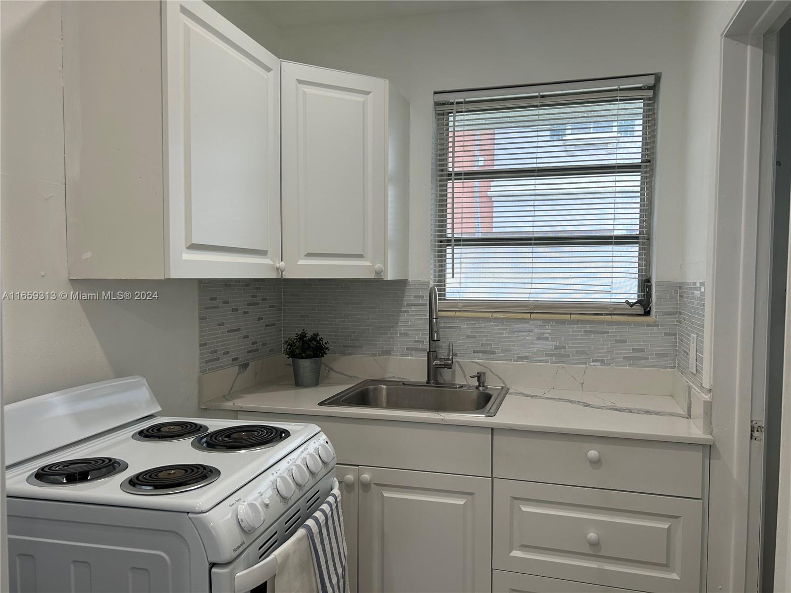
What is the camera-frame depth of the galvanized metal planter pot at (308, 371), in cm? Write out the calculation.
Edge pixels: (291, 363), (323, 363)
Real span across the view ≈ 13.6 cm
Span in the image = 323 - 291 = 32 px
Focal length ≈ 570 px
Distance from the camera = focal length × real span / span in the image = 570 × 13.6 / 32 = 242.2 cm
